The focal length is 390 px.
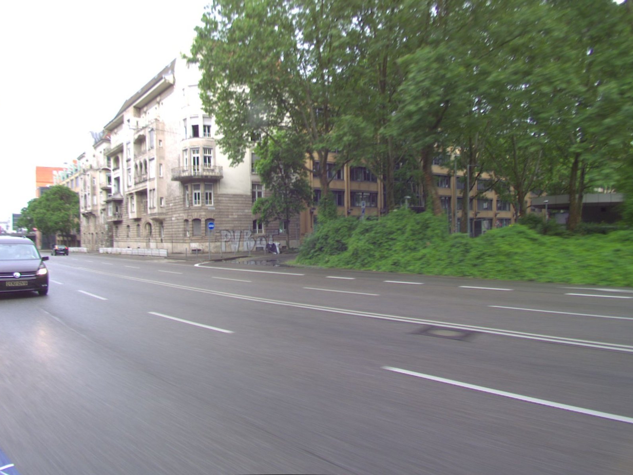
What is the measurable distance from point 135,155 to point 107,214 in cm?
1487

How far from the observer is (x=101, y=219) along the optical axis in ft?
213

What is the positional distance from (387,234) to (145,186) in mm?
34121

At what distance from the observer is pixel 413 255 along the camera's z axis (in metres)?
20.3

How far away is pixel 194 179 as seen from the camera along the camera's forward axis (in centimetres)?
3810

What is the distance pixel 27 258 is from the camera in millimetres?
12608

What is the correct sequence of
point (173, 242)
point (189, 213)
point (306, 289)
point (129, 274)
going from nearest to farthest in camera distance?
1. point (306, 289)
2. point (129, 274)
3. point (189, 213)
4. point (173, 242)

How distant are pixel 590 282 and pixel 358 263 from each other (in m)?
10.8

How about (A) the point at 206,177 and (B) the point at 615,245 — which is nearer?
(B) the point at 615,245

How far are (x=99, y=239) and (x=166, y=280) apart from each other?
186 ft

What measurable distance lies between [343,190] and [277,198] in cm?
1380

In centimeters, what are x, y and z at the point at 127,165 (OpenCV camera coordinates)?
(-2484, -921, 5002)

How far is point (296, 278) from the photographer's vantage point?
17.9 metres

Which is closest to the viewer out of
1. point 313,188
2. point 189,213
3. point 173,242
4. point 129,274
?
point 129,274

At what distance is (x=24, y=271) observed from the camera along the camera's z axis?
11.6 meters

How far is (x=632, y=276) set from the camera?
47.3ft

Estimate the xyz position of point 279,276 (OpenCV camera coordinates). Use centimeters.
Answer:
(-182, 180, 1883)

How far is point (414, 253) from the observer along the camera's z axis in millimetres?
20561

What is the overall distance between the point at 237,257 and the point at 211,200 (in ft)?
42.3

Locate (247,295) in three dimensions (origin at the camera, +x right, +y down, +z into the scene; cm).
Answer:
(-208, 169, 1176)

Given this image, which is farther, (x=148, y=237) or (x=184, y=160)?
(x=148, y=237)

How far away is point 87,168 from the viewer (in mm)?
71459

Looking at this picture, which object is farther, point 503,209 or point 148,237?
point 503,209
